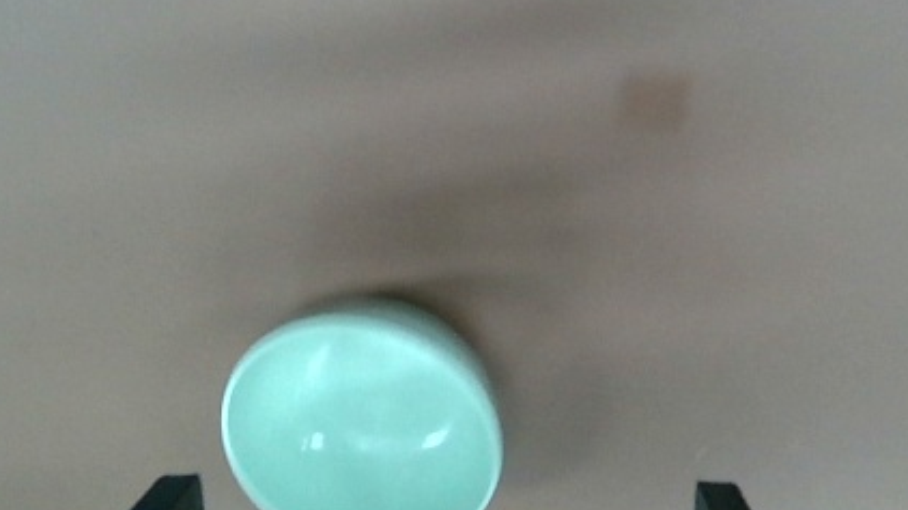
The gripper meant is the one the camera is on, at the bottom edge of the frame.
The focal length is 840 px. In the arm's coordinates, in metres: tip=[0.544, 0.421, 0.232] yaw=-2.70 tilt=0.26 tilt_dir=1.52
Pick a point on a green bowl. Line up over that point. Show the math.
Green bowl: pixel (360, 409)
Where the gripper would land: (545, 148)
Offset right in the image ≈ -0.091 m
Offset up in the image ≈ -0.131 m
Image right, in the arm's axes = (cos(yaw), sin(yaw)) = (cos(-2.70), sin(-2.70)) = (-0.904, -0.427)
Image up, in the arm's axes = (-sin(yaw), cos(yaw)) = (0.427, -0.904)
Move = offset right × image right + offset up × image up = -0.091 × (-0.904, -0.427) + (-0.131) × (0.427, -0.904) = (0.026, 0.157) m
New position = tip + move = (0.544, 0.421) + (0.026, 0.157) = (0.570, 0.578) m
Distance to move = √(0.026² + 0.157²) = 0.159 m
Lined up before moving (within 0.02 m)? 0.159 ≥ 0.02, so no
